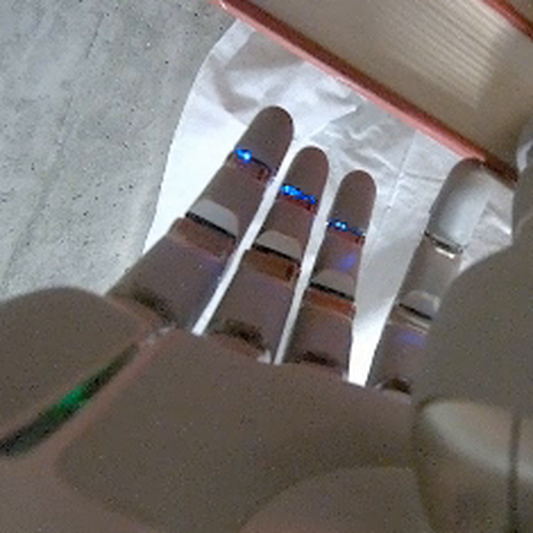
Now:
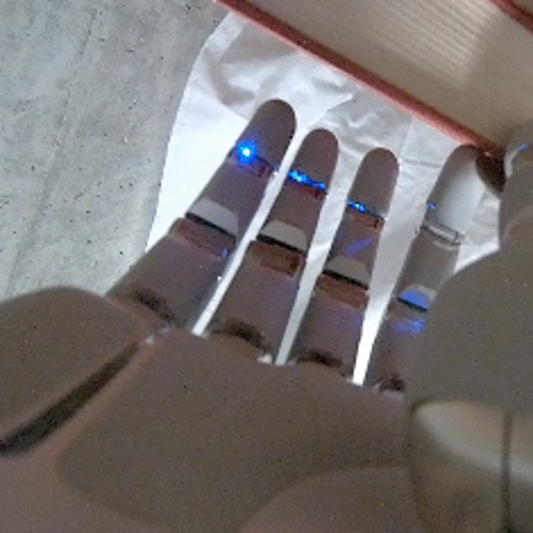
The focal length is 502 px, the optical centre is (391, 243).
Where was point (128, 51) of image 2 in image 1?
[133, 54]
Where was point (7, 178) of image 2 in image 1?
[6, 176]
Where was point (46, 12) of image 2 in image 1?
[53, 12]
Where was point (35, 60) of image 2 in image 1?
[40, 59]
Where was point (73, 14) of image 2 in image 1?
[80, 16]
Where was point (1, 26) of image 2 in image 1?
[7, 24]
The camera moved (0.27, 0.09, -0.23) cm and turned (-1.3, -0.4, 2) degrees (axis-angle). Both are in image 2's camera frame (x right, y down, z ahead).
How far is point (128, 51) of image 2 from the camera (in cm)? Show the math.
Same point in image 1: (133, 54)
Lens distortion: small, but non-square pixels can throw off triangulation
Depth by eye ≈ 60.4 cm
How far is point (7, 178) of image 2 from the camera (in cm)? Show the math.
Same point in image 1: (6, 176)
Lens distortion: small
Corrected for the turn = (6, 176) rotated by (1.3, 0.4, -2) degrees = (8, 178)
Parallax in x = 8 - 7 = 1 px, too small to triangulate
Depth by eye ≈ 55.1 cm
